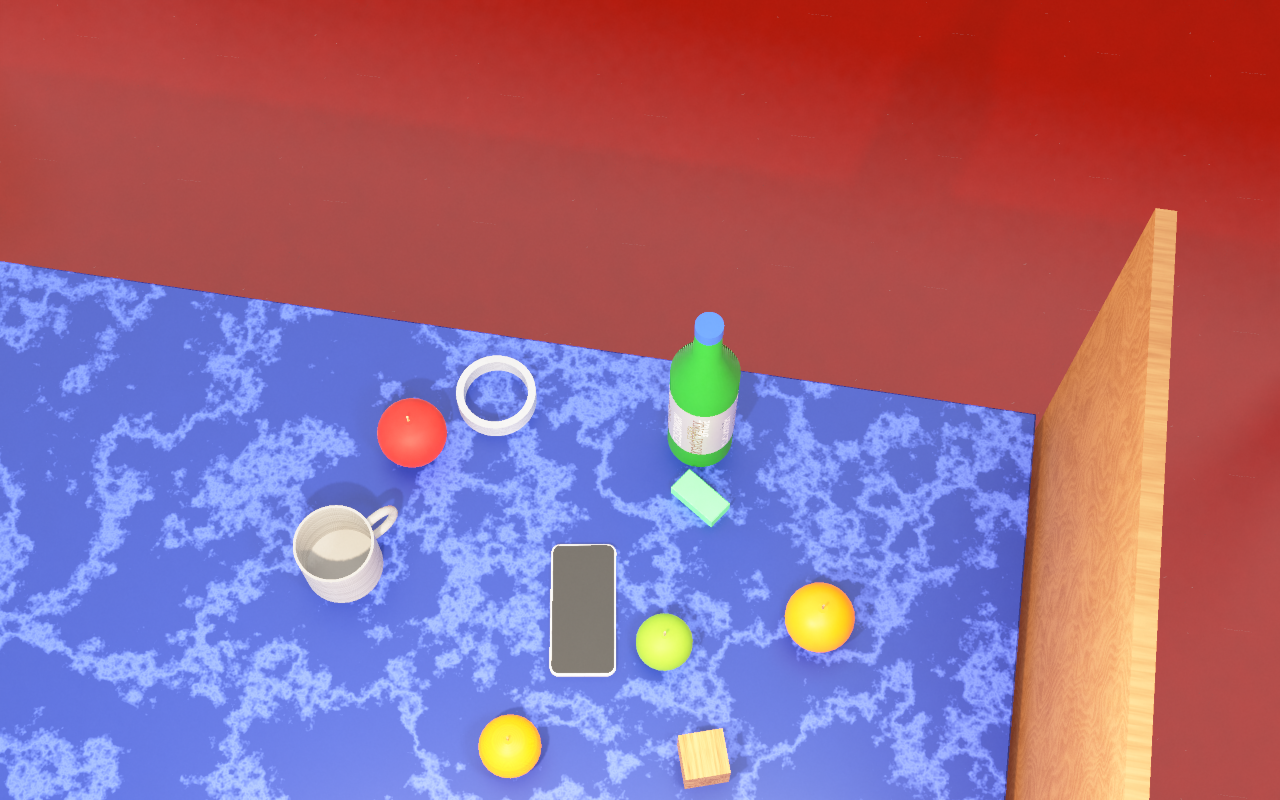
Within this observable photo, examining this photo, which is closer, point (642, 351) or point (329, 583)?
point (329, 583)

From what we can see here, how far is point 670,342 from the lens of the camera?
296.5 cm

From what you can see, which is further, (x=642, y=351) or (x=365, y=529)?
(x=642, y=351)

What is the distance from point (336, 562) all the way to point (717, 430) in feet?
1.502

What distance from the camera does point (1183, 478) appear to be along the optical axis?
2.869 metres

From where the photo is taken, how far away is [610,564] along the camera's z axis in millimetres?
1996

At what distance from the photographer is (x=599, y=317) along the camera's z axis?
2983 millimetres

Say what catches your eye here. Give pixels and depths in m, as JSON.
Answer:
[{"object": "phone", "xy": [583, 610], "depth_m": 1.975}]

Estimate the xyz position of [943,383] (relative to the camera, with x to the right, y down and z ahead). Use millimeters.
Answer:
(505, -27, 2936)

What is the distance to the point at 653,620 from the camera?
1.926 m

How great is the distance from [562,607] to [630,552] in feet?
0.334

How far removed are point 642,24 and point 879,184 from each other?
533 mm

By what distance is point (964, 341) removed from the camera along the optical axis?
2966 mm

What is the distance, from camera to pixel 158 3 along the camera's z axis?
127.40 inches

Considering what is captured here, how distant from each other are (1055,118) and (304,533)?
5.730 ft

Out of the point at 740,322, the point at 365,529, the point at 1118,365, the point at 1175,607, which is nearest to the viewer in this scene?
the point at 1118,365

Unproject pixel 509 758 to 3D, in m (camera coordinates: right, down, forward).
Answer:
(-0.138, 0.378, 1.860)

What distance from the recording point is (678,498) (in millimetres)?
2033
